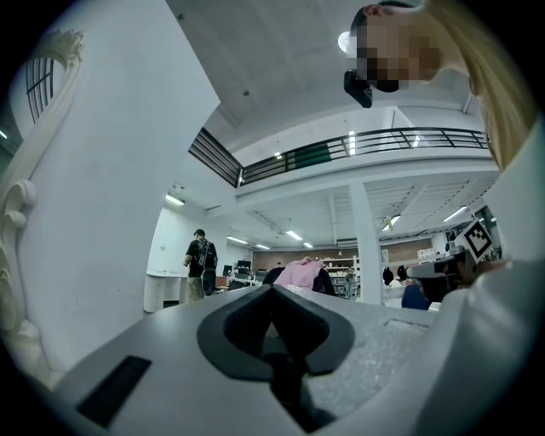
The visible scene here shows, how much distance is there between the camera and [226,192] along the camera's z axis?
8.908 ft

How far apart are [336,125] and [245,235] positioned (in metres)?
6.157

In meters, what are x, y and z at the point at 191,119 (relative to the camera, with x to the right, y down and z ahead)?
(-0.401, -0.496, 0.478)

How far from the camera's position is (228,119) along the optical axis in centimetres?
407.0

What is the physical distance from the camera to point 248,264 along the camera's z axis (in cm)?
702.0

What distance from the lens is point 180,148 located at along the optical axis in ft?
1.458

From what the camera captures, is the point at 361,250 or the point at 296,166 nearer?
the point at 361,250

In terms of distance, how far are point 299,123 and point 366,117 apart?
9.453 feet

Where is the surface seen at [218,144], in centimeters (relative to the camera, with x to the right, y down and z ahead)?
(-129.8, -182.1, 270.5)

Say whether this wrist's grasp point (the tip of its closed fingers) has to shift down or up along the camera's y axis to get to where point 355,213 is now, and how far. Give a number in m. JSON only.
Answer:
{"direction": "up", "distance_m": 0.153}

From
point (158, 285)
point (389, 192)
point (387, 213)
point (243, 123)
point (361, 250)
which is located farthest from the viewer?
point (243, 123)

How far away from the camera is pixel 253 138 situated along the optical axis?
3.790 meters

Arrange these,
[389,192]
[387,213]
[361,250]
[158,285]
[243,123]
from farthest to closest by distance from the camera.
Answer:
1. [243,123]
2. [387,213]
3. [389,192]
4. [158,285]
5. [361,250]

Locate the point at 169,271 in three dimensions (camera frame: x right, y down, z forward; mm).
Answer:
(-2358, 1179, 2392)

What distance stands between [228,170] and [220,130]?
3.067 m

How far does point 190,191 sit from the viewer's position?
2.579 metres

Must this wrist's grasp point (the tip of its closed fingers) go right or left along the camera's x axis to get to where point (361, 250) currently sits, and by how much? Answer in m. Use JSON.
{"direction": "right", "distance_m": 1.179}

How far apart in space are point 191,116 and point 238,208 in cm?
248.7

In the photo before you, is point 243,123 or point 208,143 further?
point 243,123

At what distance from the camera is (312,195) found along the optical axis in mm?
2222

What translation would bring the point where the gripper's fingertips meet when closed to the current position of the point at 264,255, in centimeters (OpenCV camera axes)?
(-50.4, 207.8, 755.2)

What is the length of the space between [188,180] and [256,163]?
5.969ft

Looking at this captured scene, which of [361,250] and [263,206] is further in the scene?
[263,206]

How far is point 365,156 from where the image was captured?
5.609 feet

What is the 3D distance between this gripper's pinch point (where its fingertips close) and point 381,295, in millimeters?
1922

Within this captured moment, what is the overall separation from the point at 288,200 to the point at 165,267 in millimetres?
3076

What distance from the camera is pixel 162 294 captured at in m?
1.865
